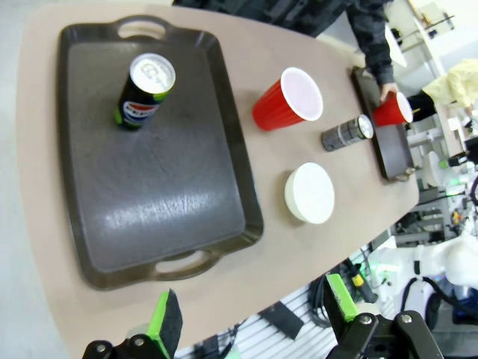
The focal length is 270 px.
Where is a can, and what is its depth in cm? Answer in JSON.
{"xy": [151, 78], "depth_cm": 27.5}
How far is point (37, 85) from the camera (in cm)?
29.1
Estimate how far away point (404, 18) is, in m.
3.234
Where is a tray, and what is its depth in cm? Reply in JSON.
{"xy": [161, 192], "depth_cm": 38.4}
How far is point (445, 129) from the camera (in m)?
1.752
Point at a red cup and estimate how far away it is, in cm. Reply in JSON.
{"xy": [293, 101], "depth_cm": 45.1}
